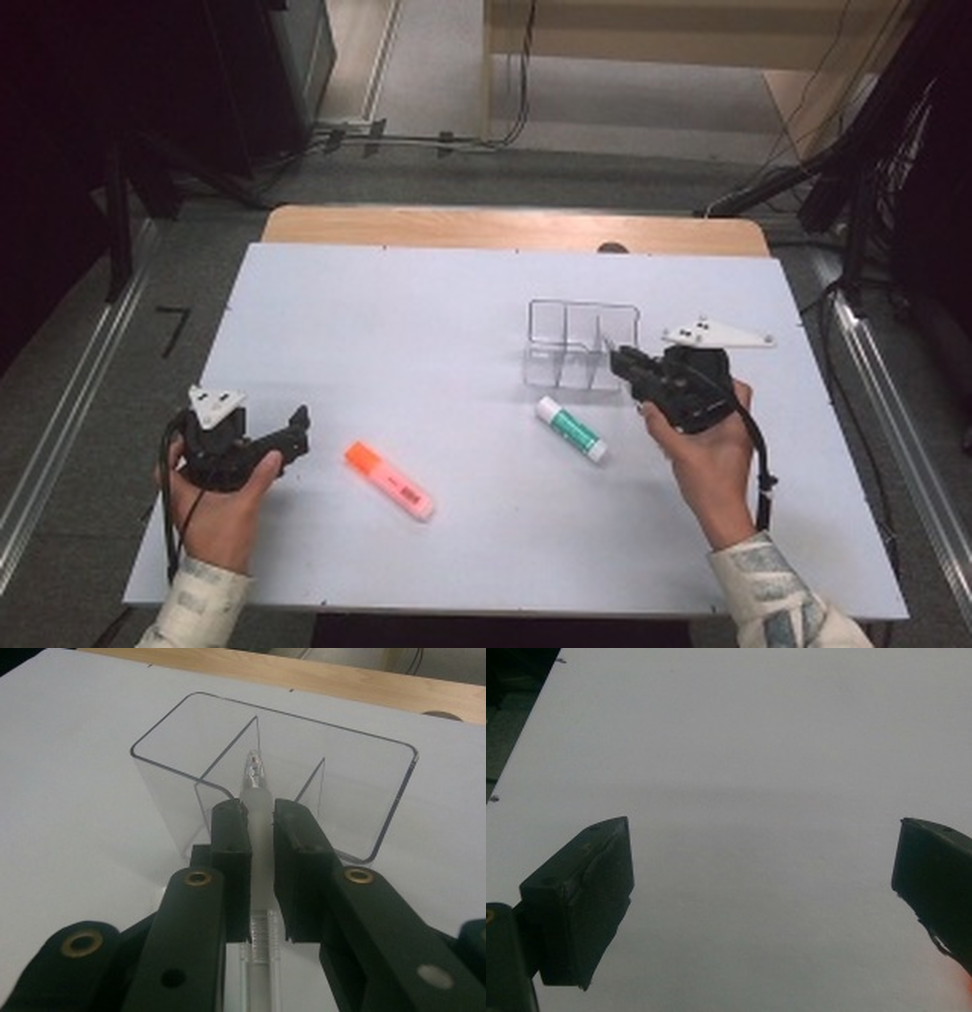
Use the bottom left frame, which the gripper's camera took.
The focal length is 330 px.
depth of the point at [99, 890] I'd say 23.7 cm.
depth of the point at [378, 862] I'd say 23.1 cm.
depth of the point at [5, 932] I'd say 22.3 cm.
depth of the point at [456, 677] I'd say 150.5 cm.
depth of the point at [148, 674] I'd say 42.1 cm.
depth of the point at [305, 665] I'd say 43.5 cm.
